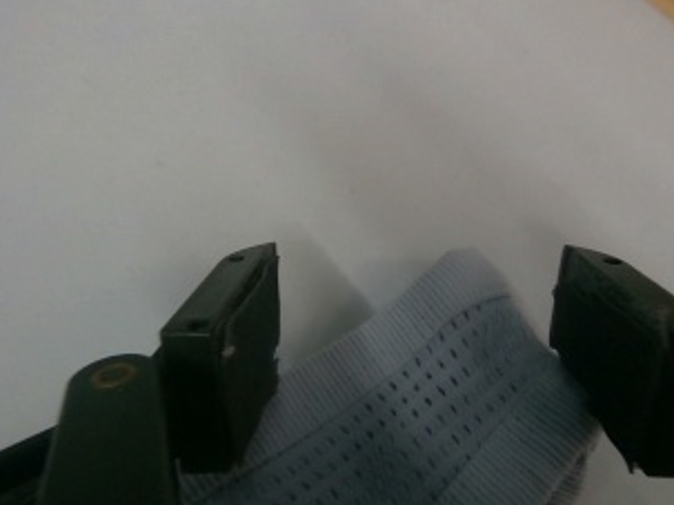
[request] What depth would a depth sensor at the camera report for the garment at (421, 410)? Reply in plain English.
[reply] Roughly 89 mm from the viewpoint.
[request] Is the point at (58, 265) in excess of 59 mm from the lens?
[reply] Yes
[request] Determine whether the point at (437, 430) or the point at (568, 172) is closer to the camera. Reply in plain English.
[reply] Looks like the point at (437, 430).
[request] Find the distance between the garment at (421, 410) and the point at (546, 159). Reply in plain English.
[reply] That's roughly 79 mm.
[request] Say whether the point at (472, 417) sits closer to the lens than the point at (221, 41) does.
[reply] Yes
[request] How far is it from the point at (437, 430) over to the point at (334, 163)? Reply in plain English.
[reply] approx 71 mm
